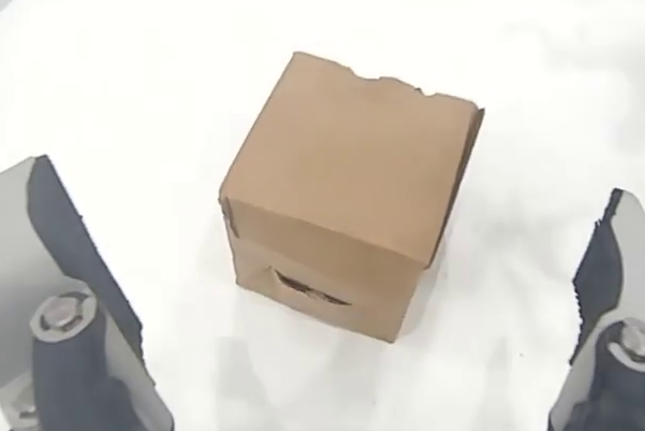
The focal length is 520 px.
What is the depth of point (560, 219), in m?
0.276
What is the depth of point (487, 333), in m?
0.240
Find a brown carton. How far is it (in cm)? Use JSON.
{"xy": [338, 189], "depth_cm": 18.1}
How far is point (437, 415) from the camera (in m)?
0.219
